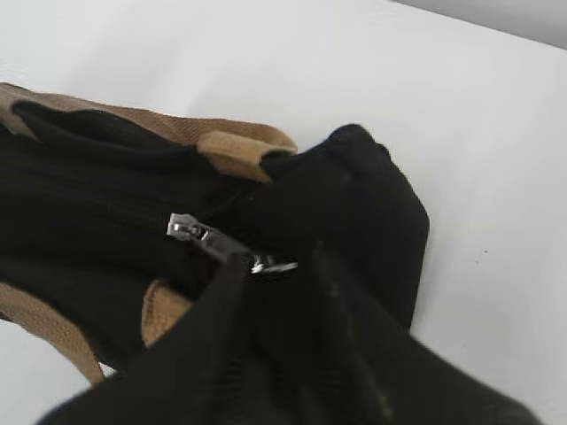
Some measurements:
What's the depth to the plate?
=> I can't find the plate in this picture.
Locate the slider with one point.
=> column 190, row 232
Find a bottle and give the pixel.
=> I don't see a bottle.
